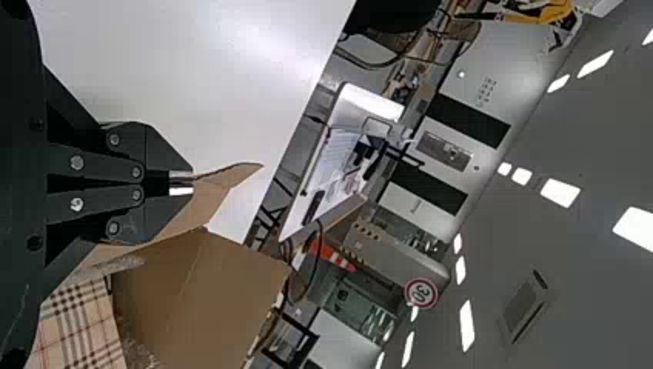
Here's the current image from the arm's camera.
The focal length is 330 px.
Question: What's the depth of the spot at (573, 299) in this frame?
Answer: 300.7cm

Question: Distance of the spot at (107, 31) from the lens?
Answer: 21.8cm

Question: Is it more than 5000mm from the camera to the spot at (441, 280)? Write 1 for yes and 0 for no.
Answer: 1

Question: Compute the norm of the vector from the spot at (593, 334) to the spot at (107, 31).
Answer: 344.3cm

